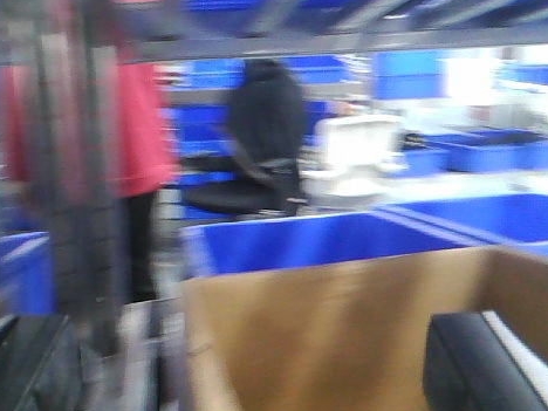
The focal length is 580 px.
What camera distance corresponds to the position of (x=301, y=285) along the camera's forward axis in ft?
1.822

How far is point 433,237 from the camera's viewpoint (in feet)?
2.908

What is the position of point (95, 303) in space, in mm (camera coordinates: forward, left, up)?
(857, 264, -146)

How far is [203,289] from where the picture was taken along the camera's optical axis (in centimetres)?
51.3

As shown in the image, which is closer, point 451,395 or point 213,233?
point 451,395

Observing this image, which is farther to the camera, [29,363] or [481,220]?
[481,220]

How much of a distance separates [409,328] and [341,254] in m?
0.441

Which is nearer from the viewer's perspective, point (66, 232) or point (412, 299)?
point (412, 299)

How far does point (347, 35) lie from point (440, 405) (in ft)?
3.082

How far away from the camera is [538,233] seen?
48.10 inches

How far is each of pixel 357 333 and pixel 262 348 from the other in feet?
0.326

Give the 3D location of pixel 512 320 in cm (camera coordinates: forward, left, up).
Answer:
(59.1, -23.1, -11.1)

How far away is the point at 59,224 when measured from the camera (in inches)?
32.21

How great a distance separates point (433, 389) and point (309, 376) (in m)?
0.496

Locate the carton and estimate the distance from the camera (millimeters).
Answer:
[348,360], 594 millimeters

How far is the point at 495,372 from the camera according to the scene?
9.5 centimetres

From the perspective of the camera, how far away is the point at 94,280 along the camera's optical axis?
84.7cm

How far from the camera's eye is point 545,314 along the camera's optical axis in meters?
0.562
